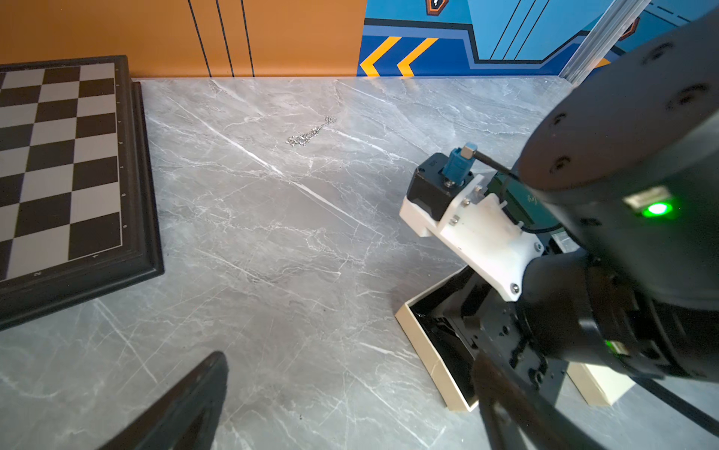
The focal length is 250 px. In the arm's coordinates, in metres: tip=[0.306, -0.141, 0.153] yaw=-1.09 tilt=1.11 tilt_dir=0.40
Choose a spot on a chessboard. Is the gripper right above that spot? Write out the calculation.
Chessboard: pixel (78, 216)
Where the gripper would land: (324, 394)
Offset right in the image ≈ -0.222 m
Offset up in the image ≈ 0.118 m
Image right, in the arm's axes = (cos(yaw), sin(yaw)) = (cos(-1.09), sin(-1.09)) = (0.462, -0.887)
Image up, in the arm's axes = (-sin(yaw), cos(yaw)) = (0.887, 0.462)
Move = offset right × image right + offset up × image up = -0.222 × (0.462, -0.887) + 0.118 × (0.887, 0.462) = (0.002, 0.251) m
New position = tip + move = (0.306, -0.141) + (0.002, 0.251) = (0.308, 0.110) m
Distance to move = √(0.002² + 0.251²) = 0.251 m
Lined up (within 0.02 m)? 0.251 ≥ 0.02, so no
